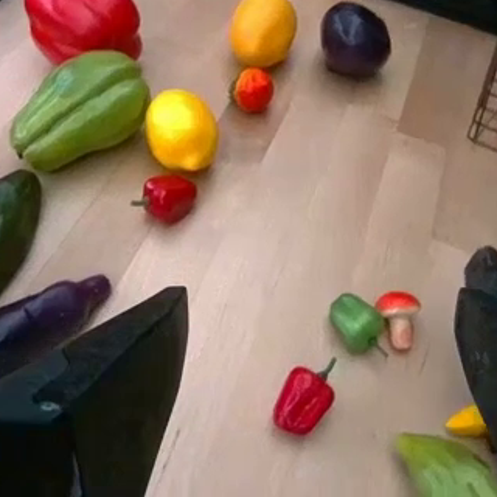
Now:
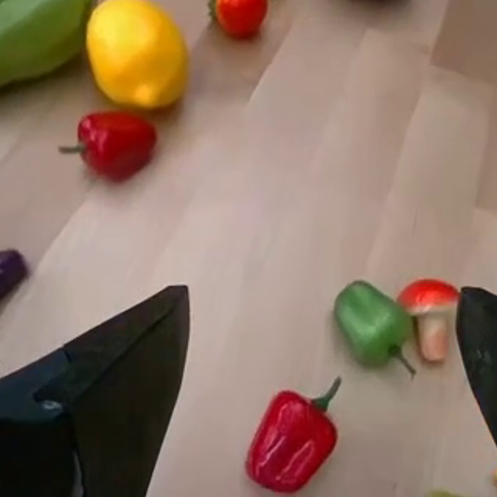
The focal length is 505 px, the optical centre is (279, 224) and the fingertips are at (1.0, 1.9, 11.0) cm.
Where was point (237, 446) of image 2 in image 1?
[265, 406]
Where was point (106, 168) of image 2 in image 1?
[163, 216]
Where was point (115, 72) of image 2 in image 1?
[168, 147]
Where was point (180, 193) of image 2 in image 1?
[215, 232]
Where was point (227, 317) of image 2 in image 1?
[253, 320]
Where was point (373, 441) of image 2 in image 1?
[360, 403]
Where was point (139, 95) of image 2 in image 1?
[185, 163]
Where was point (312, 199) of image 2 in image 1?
[311, 235]
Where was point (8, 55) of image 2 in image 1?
[91, 135]
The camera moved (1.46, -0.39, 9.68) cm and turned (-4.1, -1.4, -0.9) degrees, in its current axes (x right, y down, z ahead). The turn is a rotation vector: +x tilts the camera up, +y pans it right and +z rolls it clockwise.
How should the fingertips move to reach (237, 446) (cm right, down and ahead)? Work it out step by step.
Match in image 1: (265, 406)
Lens distortion: small
Corrected for the turn = (265, 406) rotated by (4.1, 1.4, 0.9) degrees = (275, 366)
Disparity in y = 366 - 446 = -80 px
Pixels from centre = 366 - 224 = 142 px
Depth = (focal length * move down - pixels from centre * move ahead) / disparity = (505 * (-0.39) - 142 * 9.68) / (-80) = (-196.95 - 1374.56) / (-80) = -1571.51 / (-80) = 19.6 cm
Right of the camera = (x - centre x) * depth / focal length = (237 - 279) * 19.6 / 505 = -1.6 cm
Down from the camera = (y - centre y) * depth / focal length = (446 - 224) * 19.6 / 505 = 8.6 cm
Offset = (right, down, depth) - fingertips = (-1.6, 8.6, 19.6) - (1.0, 1.9, 11.0) = (-2.6, 6.7, 8.6) cm
Would closing now pinch that exact spot? no
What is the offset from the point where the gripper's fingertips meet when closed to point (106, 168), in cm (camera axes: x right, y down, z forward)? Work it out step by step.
Match in image 1: (163, 216)
Lens distortion: small
Corrected for the turn = (163, 216) rotated by (4.1, 1.4, 0.9) degrees = (176, 178)
Disparity in x = 176 - 106 = 70 px
Pixels from centre = 176 - 279 = -103 px
Depth = (focal length * move right - pixels from centre * move ahead) / disparity = (505 * 1.46 - (-103) * 9.68) / 70 = (737.3 - (-997.04)) / 70 = 1734.34 / 70 = 24.8 cm
Right of the camera = (x - centre x) * depth / focal length = (106 - 279) * 24.8 / 505 = -8.5 cm
Down from the camera = (y - centre y) * depth / focal length = (168 - 224) * 24.8 / 505 = -2.8 cm
Offset = (right, down, depth) - fingertips = (-8.5, -2.8, 24.8) - (1.0, 1.9, 11.0) = (-9.5, -4.7, 13.8) cm
Would closing now pinch that exact spot? no
